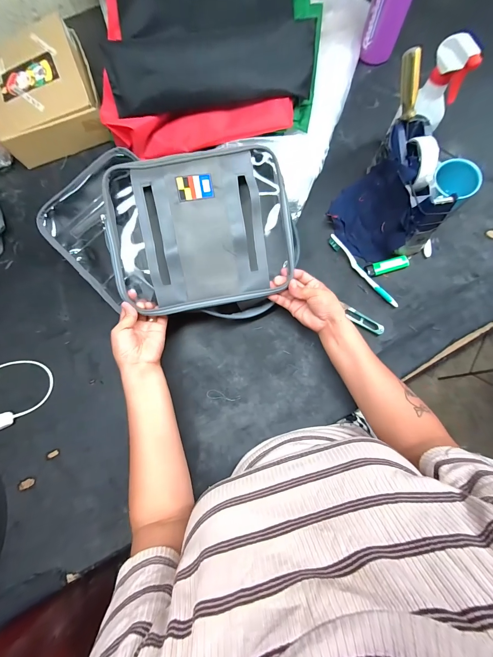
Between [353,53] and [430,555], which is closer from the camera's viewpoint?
[430,555]

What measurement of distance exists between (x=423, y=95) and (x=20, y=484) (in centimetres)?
94.8

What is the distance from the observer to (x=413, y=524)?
18.4 centimetres

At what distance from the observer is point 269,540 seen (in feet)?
0.664

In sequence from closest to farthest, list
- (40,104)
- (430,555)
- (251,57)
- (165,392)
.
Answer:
(430,555) → (165,392) → (251,57) → (40,104)

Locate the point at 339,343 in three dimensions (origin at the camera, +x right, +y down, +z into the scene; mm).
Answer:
(144, 23, 400)

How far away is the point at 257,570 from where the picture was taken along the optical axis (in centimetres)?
18.7

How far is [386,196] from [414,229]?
0.285 feet

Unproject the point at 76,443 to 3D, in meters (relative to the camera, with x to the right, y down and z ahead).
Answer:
(-0.292, 0.198, 0.446)

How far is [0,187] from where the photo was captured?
579 millimetres

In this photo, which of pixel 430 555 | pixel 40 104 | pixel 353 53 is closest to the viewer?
pixel 430 555

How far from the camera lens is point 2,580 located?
0.387 meters

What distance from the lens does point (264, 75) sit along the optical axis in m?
0.493

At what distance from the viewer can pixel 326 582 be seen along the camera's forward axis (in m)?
0.164

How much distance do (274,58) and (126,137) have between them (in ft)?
1.041

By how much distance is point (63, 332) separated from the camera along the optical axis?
1.613 ft

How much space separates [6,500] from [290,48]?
35.98 inches

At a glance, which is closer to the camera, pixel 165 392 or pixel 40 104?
pixel 165 392

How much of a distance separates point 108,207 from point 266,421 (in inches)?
16.16

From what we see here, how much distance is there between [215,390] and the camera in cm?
45.5

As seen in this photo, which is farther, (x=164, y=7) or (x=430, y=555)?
(x=164, y=7)

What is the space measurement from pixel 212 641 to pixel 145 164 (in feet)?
1.602

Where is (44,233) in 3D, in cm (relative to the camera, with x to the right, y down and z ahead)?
(-36.6, -17.3, 47.1)
